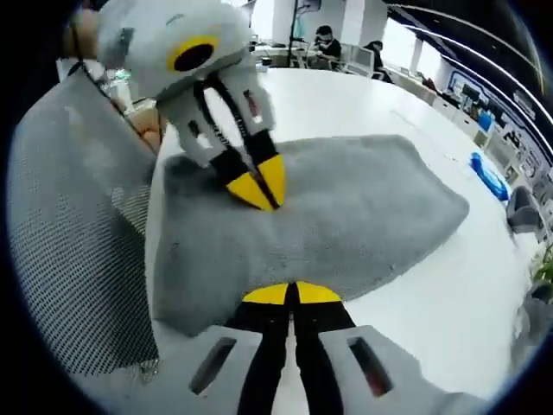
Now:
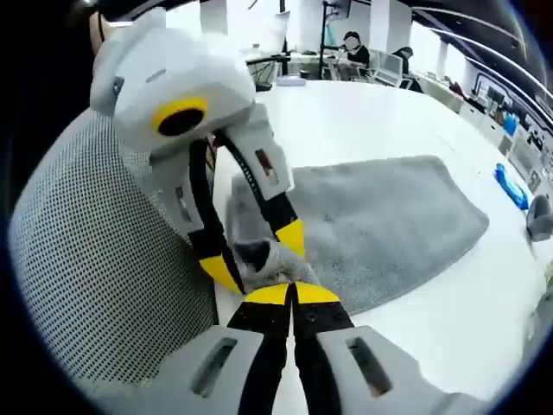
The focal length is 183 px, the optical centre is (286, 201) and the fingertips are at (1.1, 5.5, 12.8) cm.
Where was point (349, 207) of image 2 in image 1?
[316, 184]
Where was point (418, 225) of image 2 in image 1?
[392, 207]
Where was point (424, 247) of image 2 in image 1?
[401, 232]
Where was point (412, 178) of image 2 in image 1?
[382, 159]
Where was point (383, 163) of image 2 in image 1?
[349, 142]
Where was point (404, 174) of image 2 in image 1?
[373, 154]
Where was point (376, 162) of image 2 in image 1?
[342, 140]
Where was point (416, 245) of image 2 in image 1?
[392, 229]
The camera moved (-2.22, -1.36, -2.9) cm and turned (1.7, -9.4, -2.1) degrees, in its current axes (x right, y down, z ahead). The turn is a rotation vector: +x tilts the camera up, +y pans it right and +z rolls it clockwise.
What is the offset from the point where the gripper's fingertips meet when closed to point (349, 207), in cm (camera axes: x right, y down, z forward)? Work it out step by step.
Same point in image 1: (316, 184)
Lens distortion: too large to triangulate
Estimated depth ≈ 21.4 cm
Right of the camera ≈ 7.7 cm
Down from the camera ≈ 0.8 cm
From the fingertips = (right, down, depth) − fingertips = (7.7, 0.8, 21.4) − (1.1, 5.5, 12.8) = (6.6, -4.7, 8.6) cm
Between the fingers? no
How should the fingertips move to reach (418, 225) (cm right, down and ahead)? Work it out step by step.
Same point in image 1: (392, 207)
Lens distortion: too large to triangulate
Estimated depth ≈ 18.9 cm
Right of the camera ≈ 17.1 cm
Down from the camera ≈ 3.0 cm
From the fingertips = (right, down, depth) − fingertips = (17.1, 3.0, 18.9) − (1.1, 5.5, 12.8) = (16.0, -2.5, 6.1) cm
Between the fingers? no
